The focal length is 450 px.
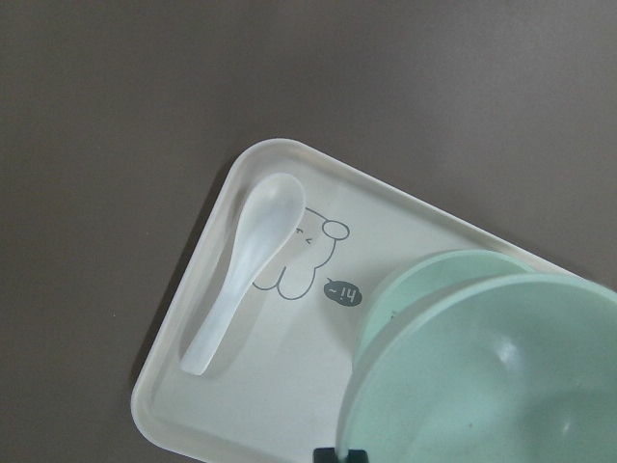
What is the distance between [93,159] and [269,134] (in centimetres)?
10.9

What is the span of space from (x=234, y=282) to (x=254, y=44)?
0.485 feet

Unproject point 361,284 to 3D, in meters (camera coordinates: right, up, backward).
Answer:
(0.036, -0.035, -0.310)

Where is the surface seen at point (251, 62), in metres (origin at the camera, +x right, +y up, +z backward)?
(-0.036, 0.107, -0.279)

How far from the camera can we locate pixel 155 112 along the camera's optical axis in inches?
10.85

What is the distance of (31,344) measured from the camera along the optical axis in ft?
0.940

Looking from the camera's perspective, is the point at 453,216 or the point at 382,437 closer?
the point at 382,437

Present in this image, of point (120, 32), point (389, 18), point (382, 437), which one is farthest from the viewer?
point (389, 18)

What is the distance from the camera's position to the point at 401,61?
0.957 feet

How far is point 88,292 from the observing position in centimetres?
28.7

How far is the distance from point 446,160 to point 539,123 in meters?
0.071

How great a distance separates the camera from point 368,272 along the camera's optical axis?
31.0cm

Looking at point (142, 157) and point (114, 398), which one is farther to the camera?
point (114, 398)

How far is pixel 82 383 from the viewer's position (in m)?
0.295

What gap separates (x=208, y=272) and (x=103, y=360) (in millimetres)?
90

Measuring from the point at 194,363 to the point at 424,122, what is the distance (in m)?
0.219

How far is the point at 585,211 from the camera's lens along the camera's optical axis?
32.6 cm

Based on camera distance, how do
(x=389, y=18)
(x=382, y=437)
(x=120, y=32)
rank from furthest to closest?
(x=389, y=18)
(x=120, y=32)
(x=382, y=437)

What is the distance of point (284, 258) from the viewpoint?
29.9 cm

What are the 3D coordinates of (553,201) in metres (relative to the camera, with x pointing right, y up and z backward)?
(0.176, 0.024, -0.322)

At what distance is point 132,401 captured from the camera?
29.0 cm

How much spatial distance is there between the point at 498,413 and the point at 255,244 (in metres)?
0.163

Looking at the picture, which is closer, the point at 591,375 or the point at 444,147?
the point at 591,375
